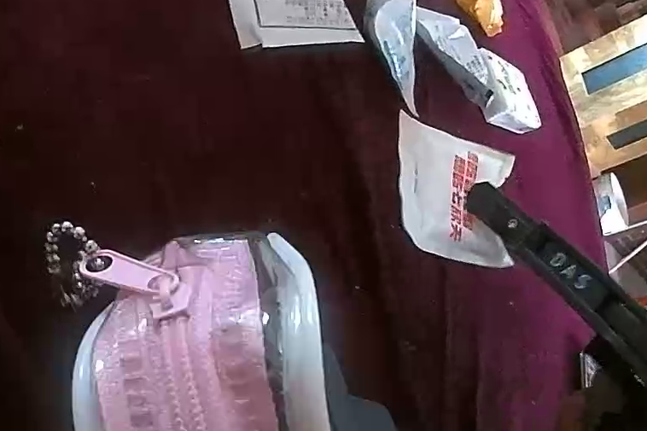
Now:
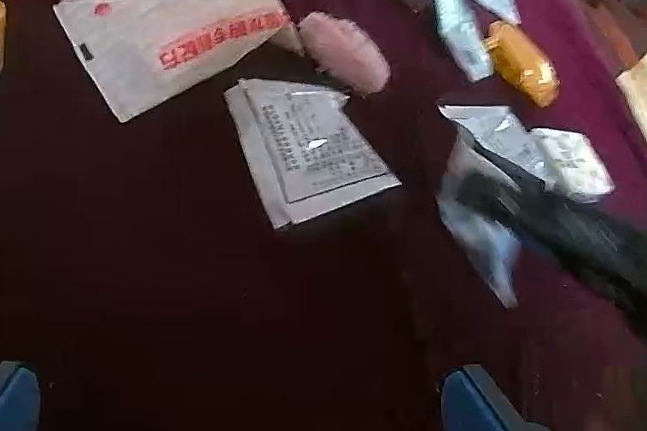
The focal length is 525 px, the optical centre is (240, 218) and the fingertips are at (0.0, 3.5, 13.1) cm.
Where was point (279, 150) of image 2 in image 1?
out of view
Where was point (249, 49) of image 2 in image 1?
out of view
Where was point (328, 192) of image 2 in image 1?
[299, 27]
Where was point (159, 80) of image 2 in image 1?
out of view
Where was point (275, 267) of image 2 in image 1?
[238, 82]
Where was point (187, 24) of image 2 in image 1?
out of view
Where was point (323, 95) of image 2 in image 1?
out of view
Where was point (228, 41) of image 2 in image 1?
out of view
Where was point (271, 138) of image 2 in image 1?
out of view
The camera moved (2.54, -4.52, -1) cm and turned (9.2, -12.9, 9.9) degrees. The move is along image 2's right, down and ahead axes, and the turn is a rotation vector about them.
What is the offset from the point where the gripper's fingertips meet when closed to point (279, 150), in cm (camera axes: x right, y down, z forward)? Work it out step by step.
Match in image 1: out of view, so can't triangulate
Depth: about 24.0 cm
Right of the camera = (x - centre x) * depth / focal length = (279 - 240) * 24.0 / 525 = 1.8 cm
Down from the camera = (y - centre y) * depth / focal length = (150 - 218) * 24.0 / 525 = -3.1 cm
From the fingertips = (right, down, depth) - fingertips = (1.8, -3.1, 24.0) - (0.0, 3.5, 13.1) = (1.8, -6.6, 10.9) cm
Between the fingers? no
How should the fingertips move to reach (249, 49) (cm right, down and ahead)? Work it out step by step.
Match in image 1: out of view, so can't triangulate
Depth: about 26.2 cm
Right of the camera: about 0.5 cm
Down from the camera: about -8.7 cm
From the fingertips = (right, down, depth) - fingertips = (0.5, -8.7, 26.2) - (0.0, 3.5, 13.1) = (0.5, -12.2, 13.1) cm
Between the fingers? no
